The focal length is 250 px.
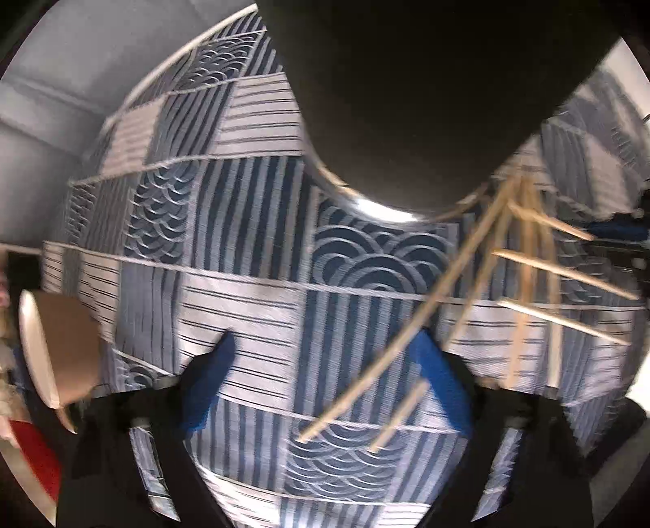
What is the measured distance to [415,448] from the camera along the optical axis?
119 millimetres

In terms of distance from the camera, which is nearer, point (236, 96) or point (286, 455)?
point (286, 455)

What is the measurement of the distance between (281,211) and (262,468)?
0.18 meters

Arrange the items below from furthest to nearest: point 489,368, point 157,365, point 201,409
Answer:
point 157,365, point 489,368, point 201,409

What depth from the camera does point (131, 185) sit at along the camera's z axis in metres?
0.16

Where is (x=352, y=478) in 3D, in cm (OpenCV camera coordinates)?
(1.9, 14.3, 12.1)

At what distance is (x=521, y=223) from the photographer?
12.2 centimetres

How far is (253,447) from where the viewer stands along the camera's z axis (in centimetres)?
13.0

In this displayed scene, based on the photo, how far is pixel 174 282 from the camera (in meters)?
0.15

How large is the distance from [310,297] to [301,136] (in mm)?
101

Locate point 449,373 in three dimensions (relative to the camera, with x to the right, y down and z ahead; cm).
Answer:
(4.5, 3.9, 7.6)

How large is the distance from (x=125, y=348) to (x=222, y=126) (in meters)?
0.19

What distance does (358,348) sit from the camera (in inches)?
5.12

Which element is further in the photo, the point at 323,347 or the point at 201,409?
the point at 323,347

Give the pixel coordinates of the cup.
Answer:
(426, 101)

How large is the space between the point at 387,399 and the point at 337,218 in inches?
4.26

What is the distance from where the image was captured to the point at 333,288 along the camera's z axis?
13.5 cm

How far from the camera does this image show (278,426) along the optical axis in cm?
13.0
